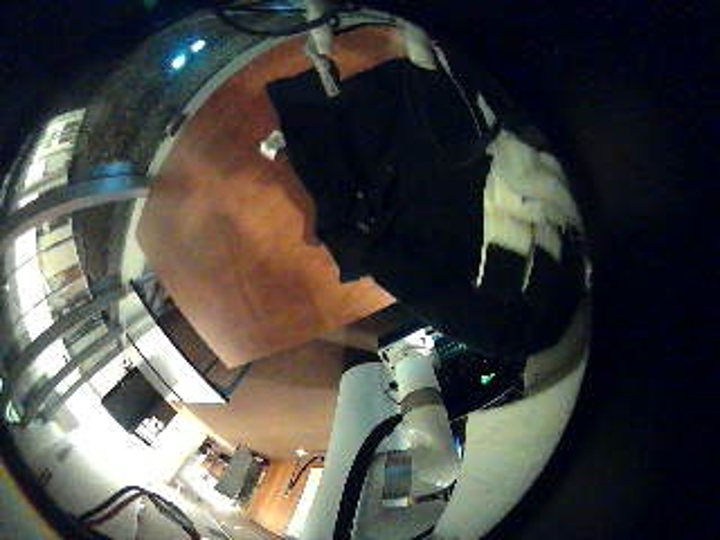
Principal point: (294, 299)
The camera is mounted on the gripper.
Estimate the distance between the camera and pixel 300,390. -> Around 1721mm.
depth from camera for pixel 217,345 -> I'd estimate 518mm.
Does the camera see pixel 255,237 from a shorter distance than pixel 250,363? -> yep
Pixel 412,343 vs pixel 338,367: is the first one farther from the camera? -> nope
Camera distance of pixel 277,403? -> 2023mm or so.
Estimate the real-world distance between pixel 217,345 and pixel 277,403. -> That's roughly 1954mm.
Could you tell me how far apart pixel 250,363 and pixel 338,367 really are? -> About 789mm apart.
